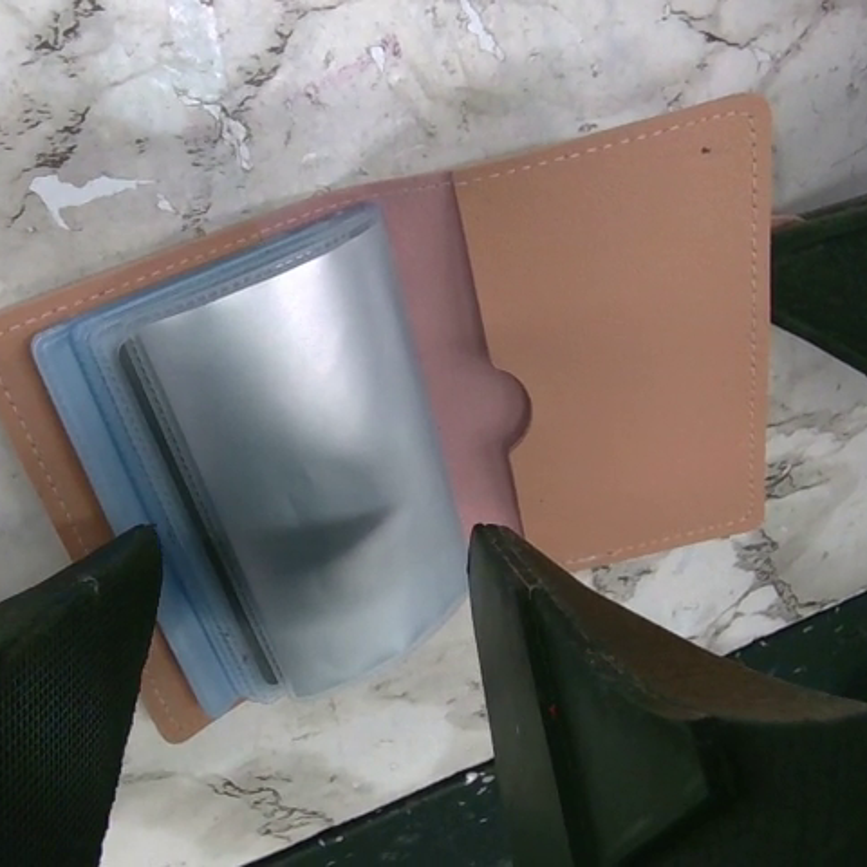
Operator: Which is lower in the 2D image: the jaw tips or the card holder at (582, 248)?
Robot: The jaw tips.
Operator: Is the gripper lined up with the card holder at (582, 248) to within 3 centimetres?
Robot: No.
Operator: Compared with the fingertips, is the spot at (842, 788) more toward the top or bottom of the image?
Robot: Bottom.
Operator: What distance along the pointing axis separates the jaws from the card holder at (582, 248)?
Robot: About 4.9 centimetres.
